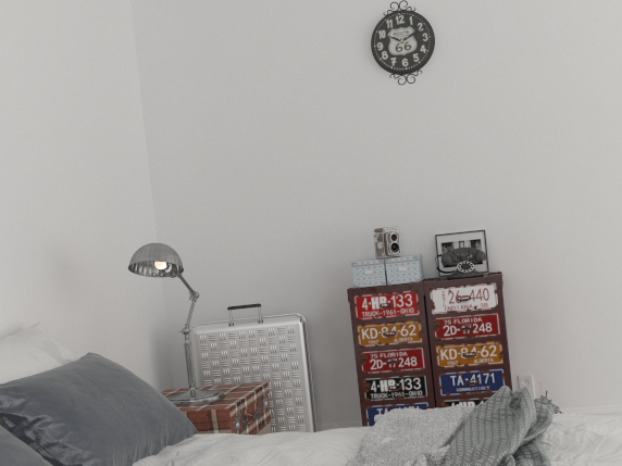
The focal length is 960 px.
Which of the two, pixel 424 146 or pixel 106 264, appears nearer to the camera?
pixel 106 264

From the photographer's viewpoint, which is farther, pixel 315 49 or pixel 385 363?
pixel 315 49

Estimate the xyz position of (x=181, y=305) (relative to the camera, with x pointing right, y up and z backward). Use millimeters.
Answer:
(-712, -400, -5261)

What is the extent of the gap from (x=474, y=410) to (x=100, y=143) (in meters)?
2.40

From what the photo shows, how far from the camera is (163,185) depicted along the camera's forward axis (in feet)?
17.3

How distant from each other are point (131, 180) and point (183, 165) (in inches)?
13.8

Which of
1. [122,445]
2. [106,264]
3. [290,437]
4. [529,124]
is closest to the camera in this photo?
[122,445]

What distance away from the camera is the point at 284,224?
514cm

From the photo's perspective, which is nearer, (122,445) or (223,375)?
(122,445)

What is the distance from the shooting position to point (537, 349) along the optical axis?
16.0 ft

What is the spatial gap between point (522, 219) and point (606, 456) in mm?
2329

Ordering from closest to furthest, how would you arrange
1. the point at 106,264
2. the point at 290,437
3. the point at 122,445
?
the point at 122,445 → the point at 290,437 → the point at 106,264

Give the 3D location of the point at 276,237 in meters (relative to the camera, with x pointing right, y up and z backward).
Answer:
(-0.18, -0.02, -5.15)

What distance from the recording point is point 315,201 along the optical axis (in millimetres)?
5102

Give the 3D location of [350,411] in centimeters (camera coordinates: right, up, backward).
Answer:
(21, -95, -508)

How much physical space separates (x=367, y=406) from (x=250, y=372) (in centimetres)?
62

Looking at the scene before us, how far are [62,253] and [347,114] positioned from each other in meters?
1.71

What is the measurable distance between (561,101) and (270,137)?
1.50 metres

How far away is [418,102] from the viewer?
499 cm

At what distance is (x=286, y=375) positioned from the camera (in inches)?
192

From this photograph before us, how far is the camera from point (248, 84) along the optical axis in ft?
17.0

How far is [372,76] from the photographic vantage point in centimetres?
503

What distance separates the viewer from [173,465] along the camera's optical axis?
9.70 feet
